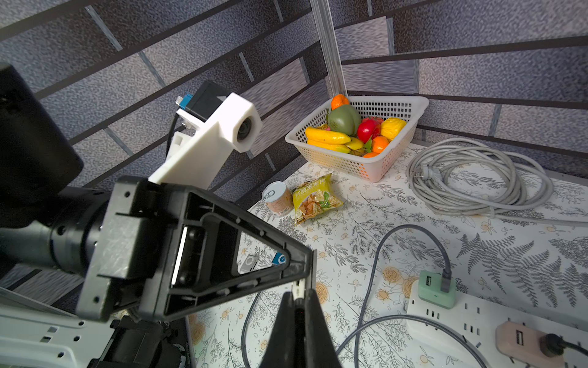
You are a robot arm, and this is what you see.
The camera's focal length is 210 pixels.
1. the can @ (276, 194) broader than 160 mm
Return JSON.
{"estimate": false}
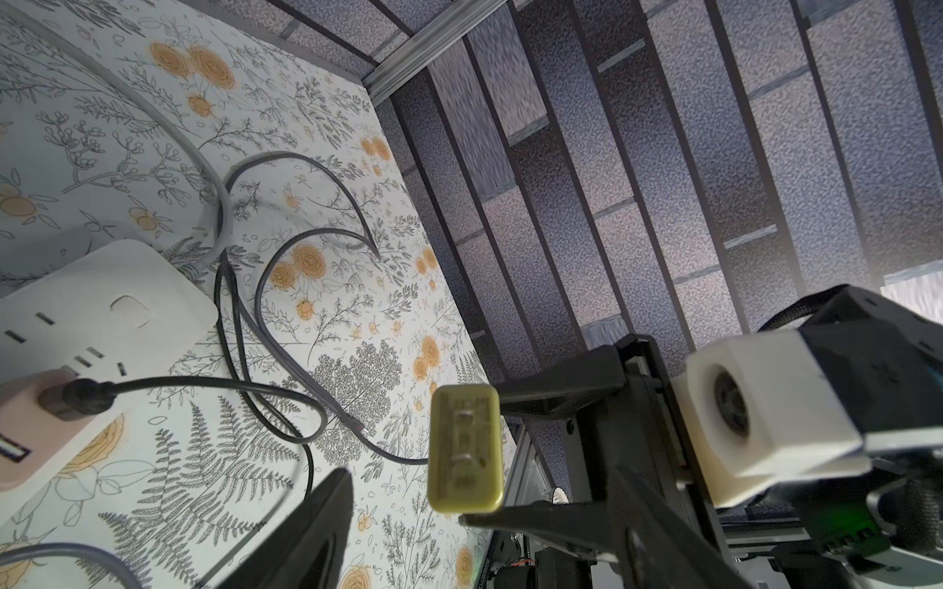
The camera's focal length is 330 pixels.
2. the yellow charger @ (466, 471) broader than 60 mm
Return JSON.
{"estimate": false}
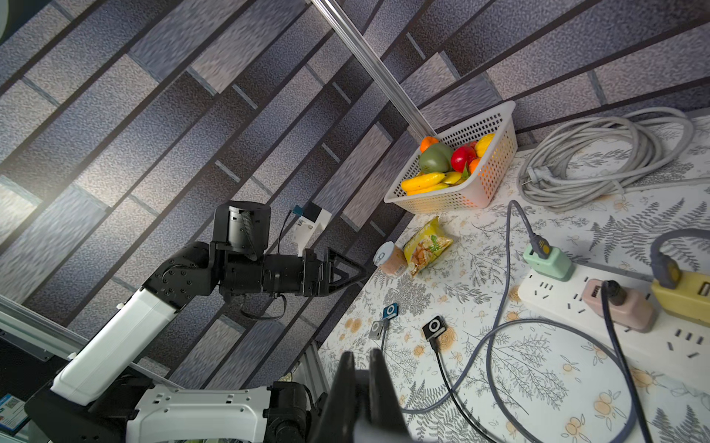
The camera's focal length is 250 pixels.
3. the yellow snack packet @ (425, 246) broader than 38 mm
Return JSON.
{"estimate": true}
